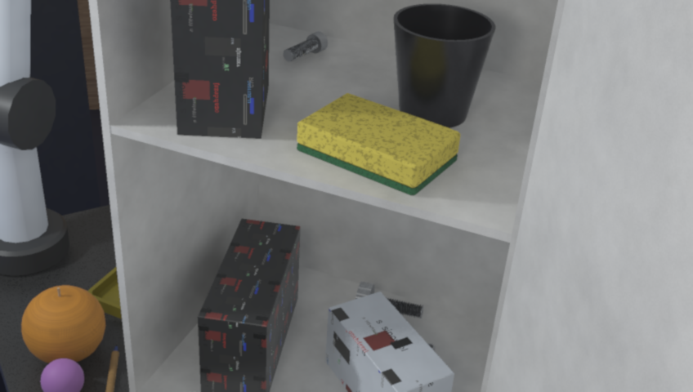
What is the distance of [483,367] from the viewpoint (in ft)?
2.95

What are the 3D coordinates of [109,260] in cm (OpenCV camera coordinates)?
(-28.0, 7.7, 102.7)

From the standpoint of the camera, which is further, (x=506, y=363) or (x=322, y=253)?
(x=322, y=253)

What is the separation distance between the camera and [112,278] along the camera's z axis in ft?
3.23

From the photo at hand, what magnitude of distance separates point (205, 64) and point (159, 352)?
1.141 feet

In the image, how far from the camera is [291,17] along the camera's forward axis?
870mm

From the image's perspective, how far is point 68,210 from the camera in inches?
86.58

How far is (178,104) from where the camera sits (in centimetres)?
66.1

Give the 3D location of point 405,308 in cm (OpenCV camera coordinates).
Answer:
(6.4, 12.2, 93.7)

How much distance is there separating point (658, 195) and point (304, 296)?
62.5 centimetres

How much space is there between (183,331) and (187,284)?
5.6 centimetres

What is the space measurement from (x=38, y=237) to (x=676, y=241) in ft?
2.61

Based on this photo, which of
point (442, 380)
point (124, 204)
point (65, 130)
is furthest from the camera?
point (65, 130)

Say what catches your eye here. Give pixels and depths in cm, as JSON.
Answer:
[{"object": "sponge", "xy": [378, 143], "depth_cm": 63.2}, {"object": "ball", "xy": [62, 376], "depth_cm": 81.6}]

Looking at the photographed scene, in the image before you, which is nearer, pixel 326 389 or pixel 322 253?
pixel 326 389

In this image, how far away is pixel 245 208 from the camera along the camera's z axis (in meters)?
0.97

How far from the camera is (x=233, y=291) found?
32.40 inches

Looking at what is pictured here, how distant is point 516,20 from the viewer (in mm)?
782
